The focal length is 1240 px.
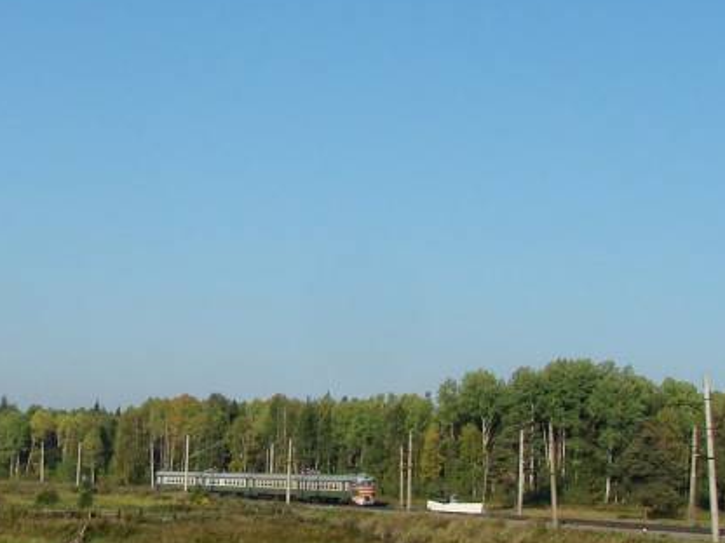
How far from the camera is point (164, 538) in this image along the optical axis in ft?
246

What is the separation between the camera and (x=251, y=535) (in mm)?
76754

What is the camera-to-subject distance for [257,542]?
74.7m

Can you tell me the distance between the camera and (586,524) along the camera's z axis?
69916mm

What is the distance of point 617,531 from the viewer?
54.7m
